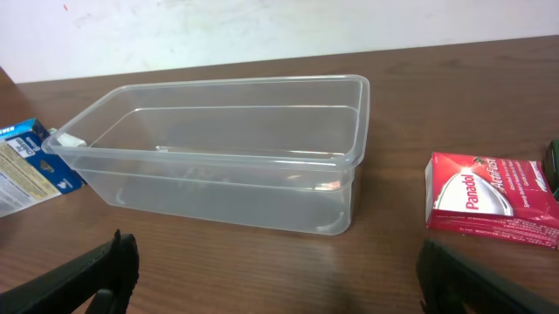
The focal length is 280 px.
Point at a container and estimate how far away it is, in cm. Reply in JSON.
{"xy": [196, 164], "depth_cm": 21.9}
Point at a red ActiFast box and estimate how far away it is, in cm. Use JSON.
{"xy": [492, 201], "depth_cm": 21.7}
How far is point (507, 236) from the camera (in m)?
0.221
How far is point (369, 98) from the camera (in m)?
0.236
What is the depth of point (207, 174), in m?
0.226
